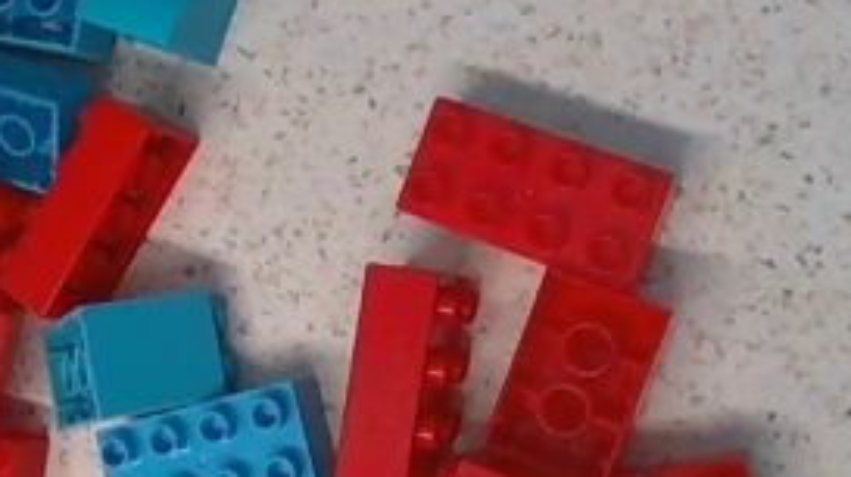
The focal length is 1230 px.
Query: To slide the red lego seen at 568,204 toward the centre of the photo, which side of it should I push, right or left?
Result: right
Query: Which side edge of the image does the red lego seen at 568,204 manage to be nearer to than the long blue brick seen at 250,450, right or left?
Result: right
